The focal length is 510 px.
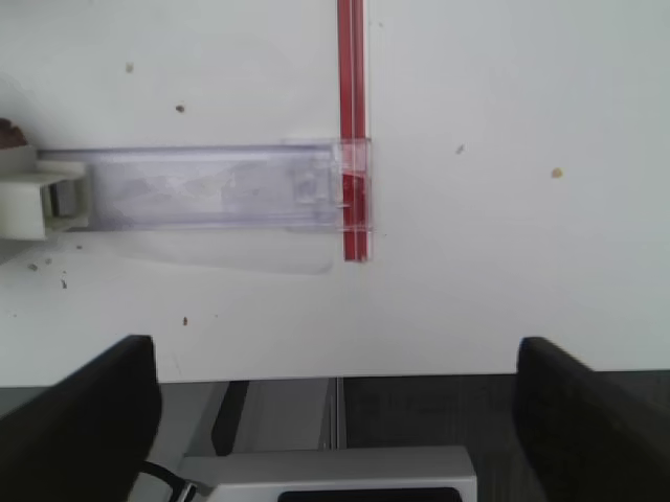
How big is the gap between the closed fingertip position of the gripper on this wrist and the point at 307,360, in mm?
121

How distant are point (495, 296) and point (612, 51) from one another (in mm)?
111

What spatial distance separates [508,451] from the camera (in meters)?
1.048

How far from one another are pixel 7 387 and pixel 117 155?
0.125m

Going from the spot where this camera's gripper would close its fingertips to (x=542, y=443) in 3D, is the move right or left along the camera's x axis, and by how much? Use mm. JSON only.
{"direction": "right", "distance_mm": 42}

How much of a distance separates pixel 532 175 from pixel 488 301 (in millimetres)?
59

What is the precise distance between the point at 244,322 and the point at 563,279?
0.145 metres

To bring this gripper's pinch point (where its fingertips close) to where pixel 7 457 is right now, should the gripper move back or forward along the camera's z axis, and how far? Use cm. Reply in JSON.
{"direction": "back", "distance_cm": 4.9}

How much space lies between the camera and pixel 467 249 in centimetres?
22.5

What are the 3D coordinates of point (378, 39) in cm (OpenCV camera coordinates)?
(1.6, -7.8, 20.3)

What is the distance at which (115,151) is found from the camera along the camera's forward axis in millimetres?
211

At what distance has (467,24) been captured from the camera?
0.663 ft

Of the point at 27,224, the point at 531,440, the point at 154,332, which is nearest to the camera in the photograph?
the point at 531,440

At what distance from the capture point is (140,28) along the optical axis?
0.656 feet

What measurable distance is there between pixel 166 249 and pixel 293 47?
10.0cm

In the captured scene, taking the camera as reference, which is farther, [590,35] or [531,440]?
[590,35]

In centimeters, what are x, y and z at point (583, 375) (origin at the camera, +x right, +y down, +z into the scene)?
(4.6, 2.6, 9.6)

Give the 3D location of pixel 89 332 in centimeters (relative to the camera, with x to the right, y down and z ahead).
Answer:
(-11.2, 4.4, 23.1)

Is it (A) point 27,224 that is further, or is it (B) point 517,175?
(B) point 517,175

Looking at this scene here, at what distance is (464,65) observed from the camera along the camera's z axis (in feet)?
0.676

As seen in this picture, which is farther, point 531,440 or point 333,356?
point 333,356

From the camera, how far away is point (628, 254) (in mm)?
228

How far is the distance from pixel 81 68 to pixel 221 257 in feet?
0.306

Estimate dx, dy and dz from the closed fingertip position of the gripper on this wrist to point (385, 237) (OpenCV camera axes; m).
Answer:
(0.021, -0.032, 0.104)

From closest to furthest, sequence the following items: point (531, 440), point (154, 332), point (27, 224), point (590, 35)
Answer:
point (531, 440)
point (27, 224)
point (590, 35)
point (154, 332)

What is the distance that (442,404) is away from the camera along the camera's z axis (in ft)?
3.248

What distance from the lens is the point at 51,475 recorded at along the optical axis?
79 mm
